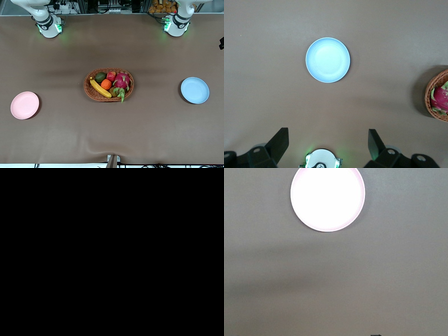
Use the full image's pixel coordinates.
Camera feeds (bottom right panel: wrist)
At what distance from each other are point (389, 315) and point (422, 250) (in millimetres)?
218

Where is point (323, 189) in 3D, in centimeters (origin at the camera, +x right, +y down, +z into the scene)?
(-3.5, -16.6, 59.3)

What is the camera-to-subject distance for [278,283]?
25.46 inches

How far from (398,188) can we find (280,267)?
0.39m

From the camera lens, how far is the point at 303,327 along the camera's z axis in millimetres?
679

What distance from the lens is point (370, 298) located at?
669 millimetres

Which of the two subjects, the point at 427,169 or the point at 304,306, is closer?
the point at 427,169

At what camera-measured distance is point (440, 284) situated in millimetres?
669

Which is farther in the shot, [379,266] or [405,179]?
[379,266]

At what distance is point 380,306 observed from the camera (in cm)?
67.5

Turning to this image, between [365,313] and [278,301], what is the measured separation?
271mm

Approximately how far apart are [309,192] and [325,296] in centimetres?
30.7

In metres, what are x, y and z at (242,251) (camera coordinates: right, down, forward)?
(-0.272, -0.002, 0.622)

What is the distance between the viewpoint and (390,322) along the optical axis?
0.69 metres

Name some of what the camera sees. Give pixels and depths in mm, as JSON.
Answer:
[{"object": "pink plate", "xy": [328, 193], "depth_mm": 595}]

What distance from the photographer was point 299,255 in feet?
2.08

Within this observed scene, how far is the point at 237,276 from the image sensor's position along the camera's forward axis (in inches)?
25.08
